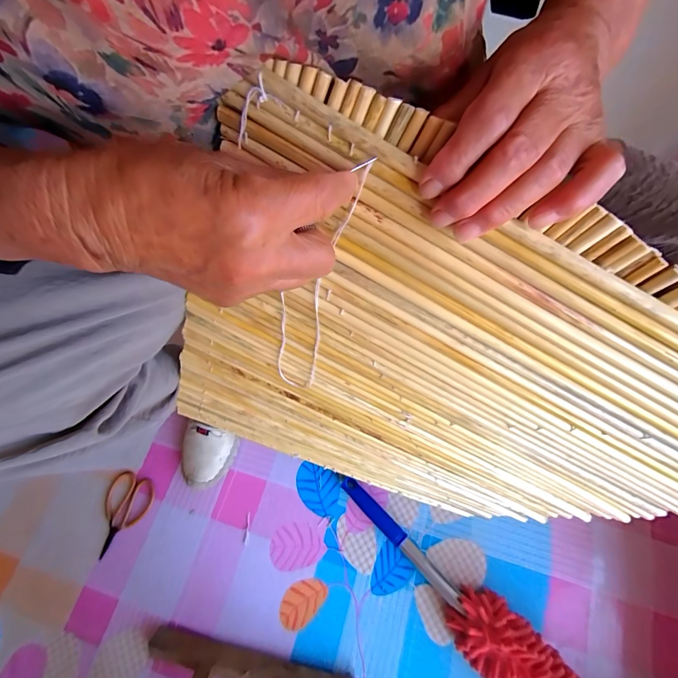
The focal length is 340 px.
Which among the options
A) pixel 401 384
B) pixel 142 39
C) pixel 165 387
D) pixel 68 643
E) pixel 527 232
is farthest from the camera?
pixel 68 643

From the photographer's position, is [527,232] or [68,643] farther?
[68,643]

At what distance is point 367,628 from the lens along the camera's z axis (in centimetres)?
47.3

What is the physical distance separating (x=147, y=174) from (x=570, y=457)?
0.363 meters

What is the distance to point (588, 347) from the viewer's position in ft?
0.699

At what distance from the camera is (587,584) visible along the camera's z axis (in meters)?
0.475

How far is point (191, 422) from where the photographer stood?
21.20 inches

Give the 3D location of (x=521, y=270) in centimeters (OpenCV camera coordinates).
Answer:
(10.6, -4.0, 19.7)

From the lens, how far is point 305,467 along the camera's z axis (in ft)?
1.826

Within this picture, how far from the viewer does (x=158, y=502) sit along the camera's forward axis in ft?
1.759

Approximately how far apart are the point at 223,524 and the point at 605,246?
57.5 cm

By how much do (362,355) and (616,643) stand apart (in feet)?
1.748

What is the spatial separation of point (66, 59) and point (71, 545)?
63.3 centimetres

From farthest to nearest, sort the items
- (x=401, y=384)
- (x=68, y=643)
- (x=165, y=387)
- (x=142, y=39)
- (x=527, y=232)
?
(x=68, y=643) > (x=165, y=387) > (x=401, y=384) > (x=527, y=232) > (x=142, y=39)

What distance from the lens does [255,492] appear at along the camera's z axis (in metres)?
0.545

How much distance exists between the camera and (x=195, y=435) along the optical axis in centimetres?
52.8

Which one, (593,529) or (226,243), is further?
(593,529)

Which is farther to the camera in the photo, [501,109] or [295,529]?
[295,529]

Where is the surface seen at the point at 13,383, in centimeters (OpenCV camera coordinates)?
(-22.2, 3.0, 23.3)

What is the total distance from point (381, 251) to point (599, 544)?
557 mm

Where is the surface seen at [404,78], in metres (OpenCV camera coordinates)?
(0.036, -0.146, 0.191)

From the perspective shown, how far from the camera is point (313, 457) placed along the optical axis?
0.482m

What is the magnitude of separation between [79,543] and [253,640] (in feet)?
0.984
